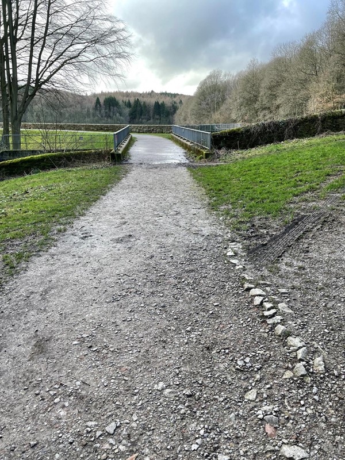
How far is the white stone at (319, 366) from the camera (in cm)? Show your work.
Edges: (319, 356), (319, 373)
Real size ≈ 13.6 cm
Apparent size = 373 − 356 = 17 px
Focal length ≈ 310 px
Depth = focal length × real size / apparent size = 310 × 13.6 / 17 = 248.0 cm
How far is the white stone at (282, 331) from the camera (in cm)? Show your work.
Edges: (274, 331), (288, 331)
Real size ≈ 13.5 cm
Apparent size = 288 − 274 = 14 px
Depth = focal length × real size / apparent size = 310 × 13.5 / 14 = 298.9 cm
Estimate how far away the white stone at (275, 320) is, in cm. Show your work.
Edges: (266, 321), (282, 318)
Real size ≈ 16.3 cm
Apparent size = √((282 − 266)² + (321 − 318)²) = 16 px
Depth = focal length × real size / apparent size = 310 × 16.3 / 16 = 315.8 cm
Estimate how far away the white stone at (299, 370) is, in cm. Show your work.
Edges: (292, 371), (306, 371)
Real size ≈ 10.9 cm
Apparent size = 306 − 292 = 14 px
Depth = focal length × real size / apparent size = 310 × 10.9 / 14 = 241.4 cm
